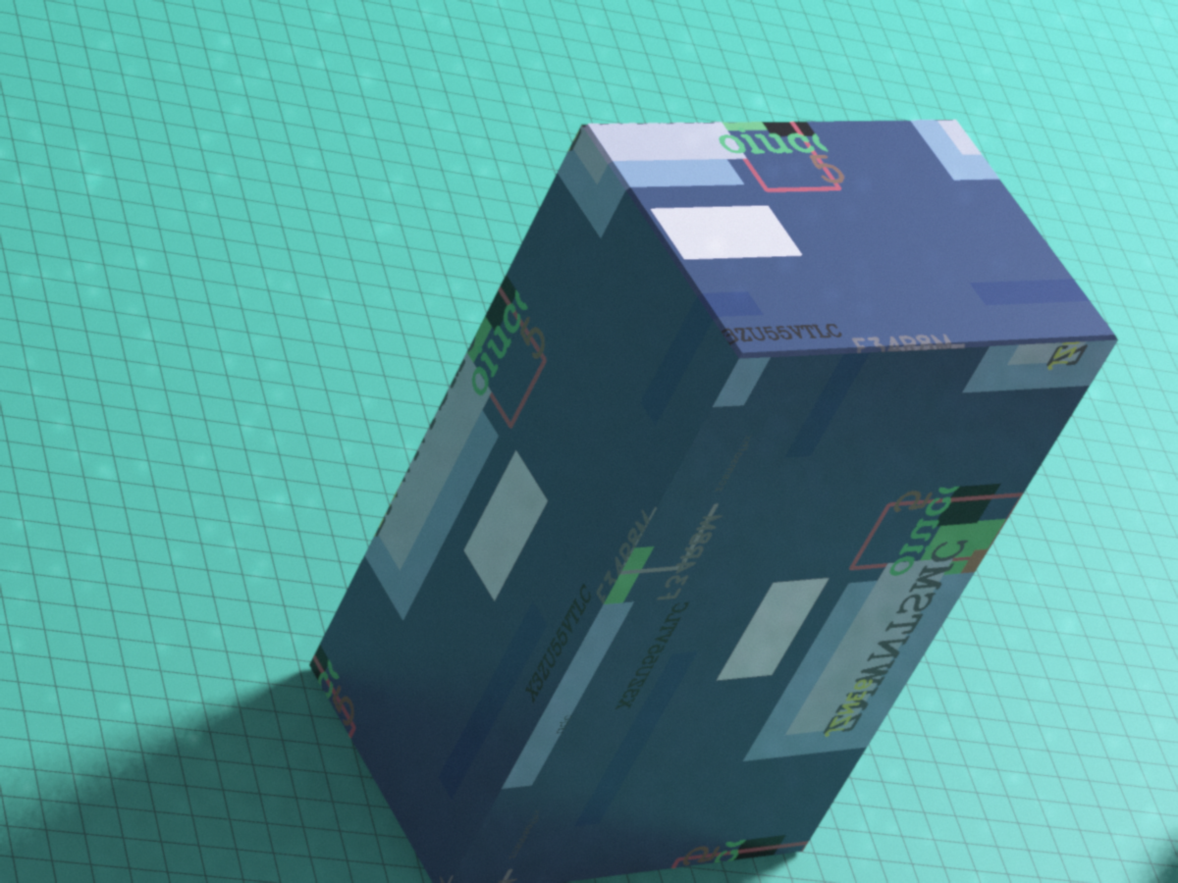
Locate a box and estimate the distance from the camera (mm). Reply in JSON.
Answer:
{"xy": [702, 493], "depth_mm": 891}

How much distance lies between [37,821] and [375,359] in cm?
19.1

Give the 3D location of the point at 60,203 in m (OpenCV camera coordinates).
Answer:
(-0.123, -0.055, 1.078)

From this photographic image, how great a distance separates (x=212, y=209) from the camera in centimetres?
109.9

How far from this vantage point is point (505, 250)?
3.719 feet

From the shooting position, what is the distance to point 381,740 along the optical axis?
3.183 ft

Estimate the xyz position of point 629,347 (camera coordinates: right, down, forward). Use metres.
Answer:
(0.008, -0.018, 0.892)

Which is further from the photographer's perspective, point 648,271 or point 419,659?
point 419,659

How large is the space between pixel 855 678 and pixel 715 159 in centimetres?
12.4

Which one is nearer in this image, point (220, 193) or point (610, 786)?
point (610, 786)

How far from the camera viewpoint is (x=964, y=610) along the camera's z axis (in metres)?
1.10

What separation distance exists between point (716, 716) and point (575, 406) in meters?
0.08

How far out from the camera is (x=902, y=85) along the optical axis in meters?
1.26

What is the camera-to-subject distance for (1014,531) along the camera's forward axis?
1131 millimetres

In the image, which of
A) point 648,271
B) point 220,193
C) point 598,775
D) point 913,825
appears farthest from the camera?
point 220,193

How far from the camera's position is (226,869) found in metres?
0.94

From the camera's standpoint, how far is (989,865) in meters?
1.03
